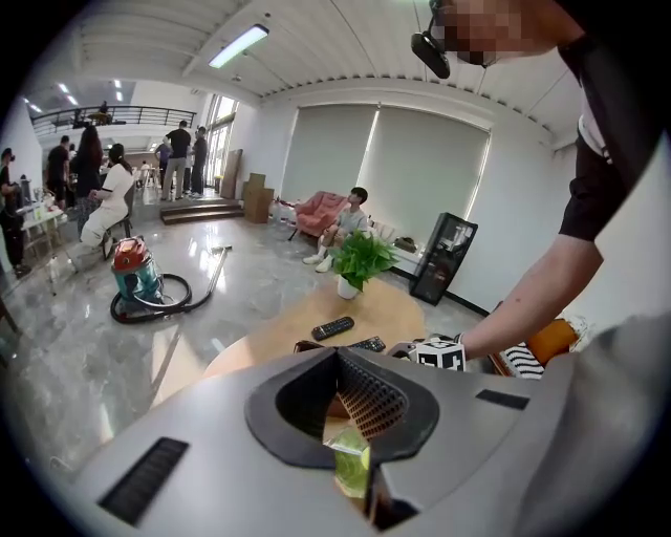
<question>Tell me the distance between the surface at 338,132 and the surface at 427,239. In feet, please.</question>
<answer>My estimate is 7.8 feet.</answer>
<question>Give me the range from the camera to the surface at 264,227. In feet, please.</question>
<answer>I'd say 9.2 feet.</answer>
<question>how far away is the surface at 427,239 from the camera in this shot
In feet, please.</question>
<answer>The depth is 7.1 feet.</answer>
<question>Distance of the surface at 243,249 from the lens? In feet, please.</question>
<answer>Around 6.1 feet.</answer>
